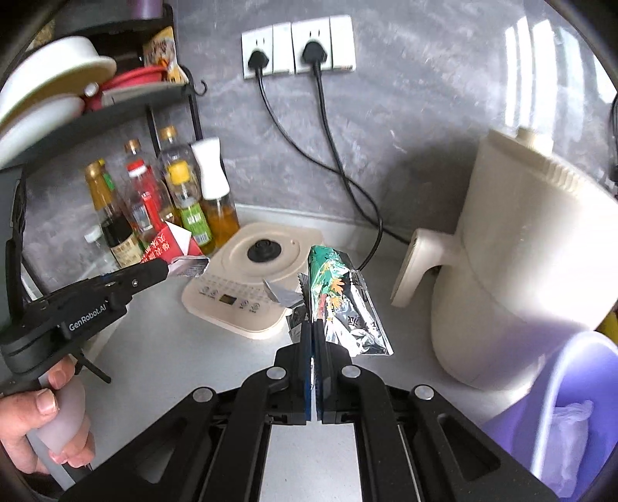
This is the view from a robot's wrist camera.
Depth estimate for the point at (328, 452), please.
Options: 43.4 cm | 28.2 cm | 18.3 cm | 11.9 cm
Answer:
18.3 cm
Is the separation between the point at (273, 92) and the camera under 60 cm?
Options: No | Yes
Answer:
Yes
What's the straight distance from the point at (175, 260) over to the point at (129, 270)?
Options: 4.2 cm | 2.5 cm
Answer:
4.2 cm
